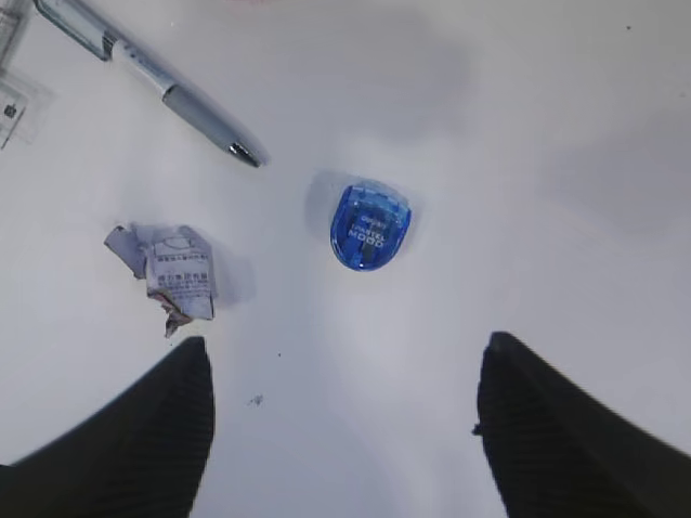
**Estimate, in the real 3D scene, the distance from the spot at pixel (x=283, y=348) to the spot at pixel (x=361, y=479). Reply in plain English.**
Roughly 8.7cm in a straight line.

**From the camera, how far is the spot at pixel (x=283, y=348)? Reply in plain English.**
Looks like 29.0cm.

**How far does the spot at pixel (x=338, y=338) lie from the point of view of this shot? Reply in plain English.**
28.9cm or so.

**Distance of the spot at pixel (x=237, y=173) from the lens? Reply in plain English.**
That's 27.4cm.

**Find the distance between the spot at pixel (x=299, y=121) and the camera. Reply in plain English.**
About 26.9cm.

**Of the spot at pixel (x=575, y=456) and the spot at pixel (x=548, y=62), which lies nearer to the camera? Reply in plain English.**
Looks like the spot at pixel (x=575, y=456).

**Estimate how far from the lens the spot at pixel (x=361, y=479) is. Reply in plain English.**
About 30.4cm.

